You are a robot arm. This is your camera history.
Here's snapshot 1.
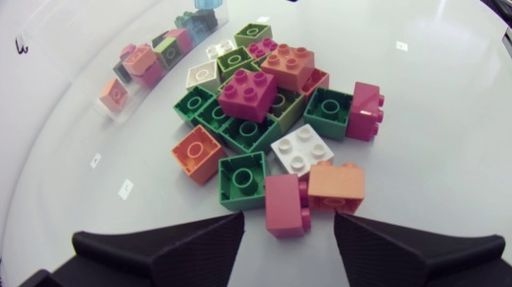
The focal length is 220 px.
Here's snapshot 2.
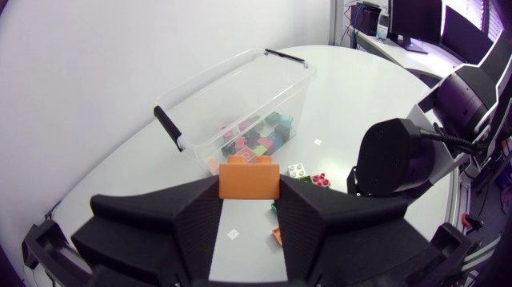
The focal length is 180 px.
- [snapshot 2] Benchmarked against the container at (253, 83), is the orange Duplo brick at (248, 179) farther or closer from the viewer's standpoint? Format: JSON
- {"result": "closer"}
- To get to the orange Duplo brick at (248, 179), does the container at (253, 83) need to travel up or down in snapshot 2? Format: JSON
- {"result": "down"}
